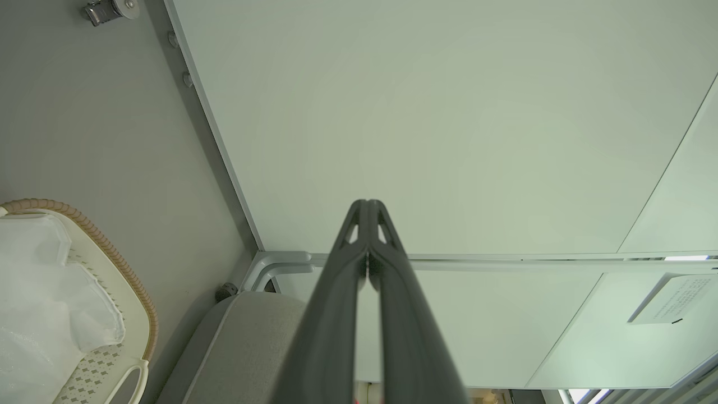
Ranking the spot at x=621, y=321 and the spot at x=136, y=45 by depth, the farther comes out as the spot at x=621, y=321.
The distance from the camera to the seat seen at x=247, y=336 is 60.3 centimeters.
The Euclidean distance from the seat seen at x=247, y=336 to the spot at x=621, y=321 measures 127.4 centimeters.
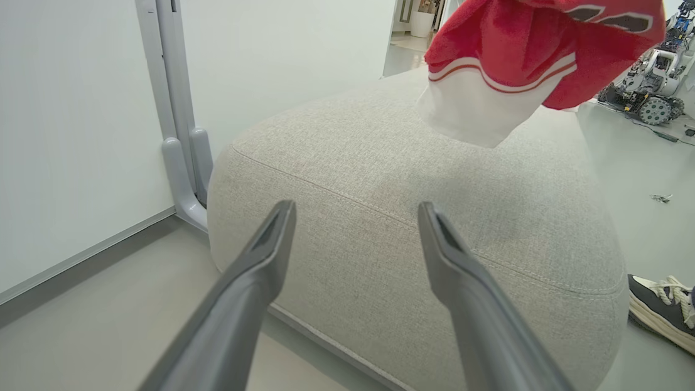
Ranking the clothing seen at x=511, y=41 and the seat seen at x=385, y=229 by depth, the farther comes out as the seat.
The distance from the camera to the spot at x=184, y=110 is 61.4 centimeters.
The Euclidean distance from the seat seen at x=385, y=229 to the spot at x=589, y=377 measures 23.4 centimeters.
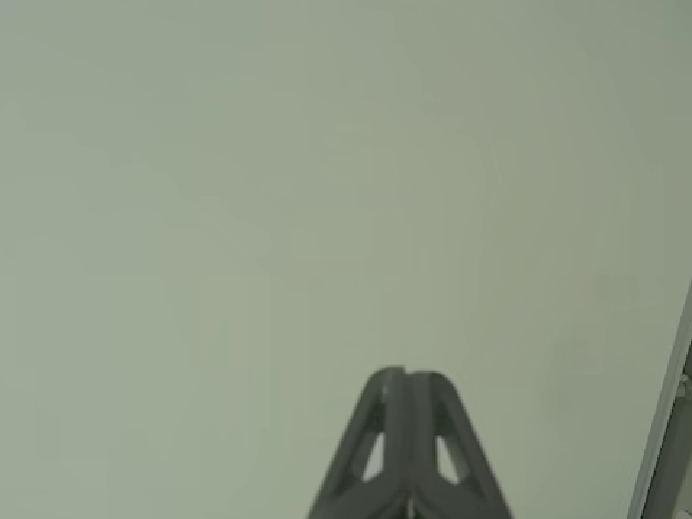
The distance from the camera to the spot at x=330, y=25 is 63.6 centimeters.
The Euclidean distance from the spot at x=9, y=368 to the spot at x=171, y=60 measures 36.7 centimeters.
